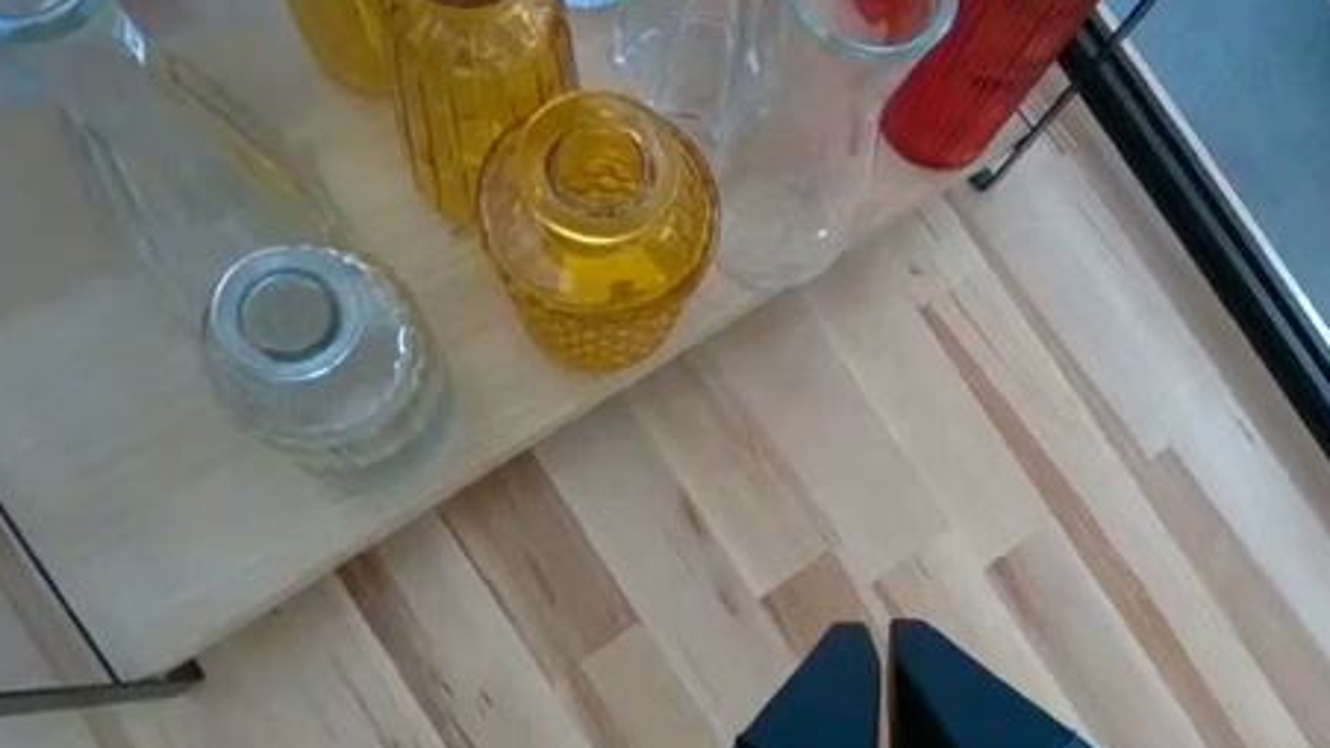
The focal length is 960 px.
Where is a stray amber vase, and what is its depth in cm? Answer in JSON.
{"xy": [598, 201], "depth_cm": 26.8}
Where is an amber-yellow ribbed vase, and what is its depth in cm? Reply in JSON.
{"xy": [342, 54], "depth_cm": 33.4}
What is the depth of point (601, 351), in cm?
32.6
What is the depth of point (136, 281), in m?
0.328
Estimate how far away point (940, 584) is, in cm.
41.8
